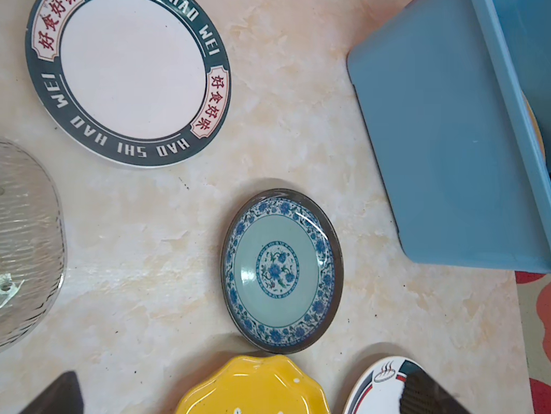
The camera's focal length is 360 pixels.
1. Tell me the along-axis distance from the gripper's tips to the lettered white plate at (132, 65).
28.7 cm
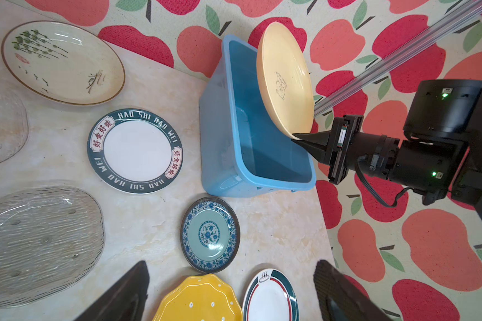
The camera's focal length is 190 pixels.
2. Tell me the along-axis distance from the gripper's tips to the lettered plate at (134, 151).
30.6 cm
